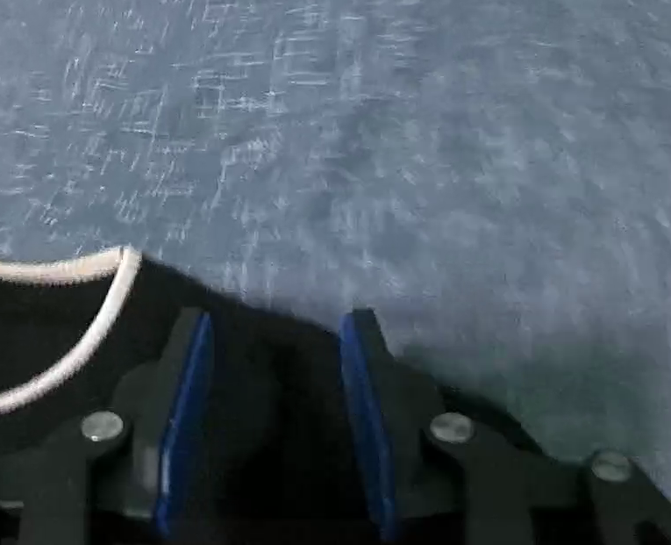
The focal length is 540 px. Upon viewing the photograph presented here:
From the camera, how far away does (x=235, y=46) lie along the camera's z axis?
234 mm

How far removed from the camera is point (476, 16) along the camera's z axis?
0.750 feet

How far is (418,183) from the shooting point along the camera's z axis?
7.70 inches

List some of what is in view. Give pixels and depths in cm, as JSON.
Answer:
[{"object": "blue bedspread", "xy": [503, 113], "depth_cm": 20.5}]

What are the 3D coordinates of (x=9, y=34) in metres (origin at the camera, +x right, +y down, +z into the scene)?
(-0.195, -0.138, 0.256)

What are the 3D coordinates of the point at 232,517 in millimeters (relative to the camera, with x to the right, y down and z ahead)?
(-29, 75, 149)

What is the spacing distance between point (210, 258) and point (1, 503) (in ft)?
0.430

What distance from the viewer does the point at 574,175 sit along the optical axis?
19.1 centimetres

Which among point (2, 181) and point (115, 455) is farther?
point (2, 181)

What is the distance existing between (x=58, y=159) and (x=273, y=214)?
0.107 metres

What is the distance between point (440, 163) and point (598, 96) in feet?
0.270

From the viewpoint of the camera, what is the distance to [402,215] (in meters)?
0.191

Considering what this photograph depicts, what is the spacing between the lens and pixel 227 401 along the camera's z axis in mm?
162

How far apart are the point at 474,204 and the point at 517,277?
1.25 inches

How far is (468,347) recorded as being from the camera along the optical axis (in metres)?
0.171

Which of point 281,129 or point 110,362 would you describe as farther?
point 281,129

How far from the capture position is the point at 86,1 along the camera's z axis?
26.1 centimetres

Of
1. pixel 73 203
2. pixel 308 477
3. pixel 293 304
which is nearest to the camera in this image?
pixel 308 477
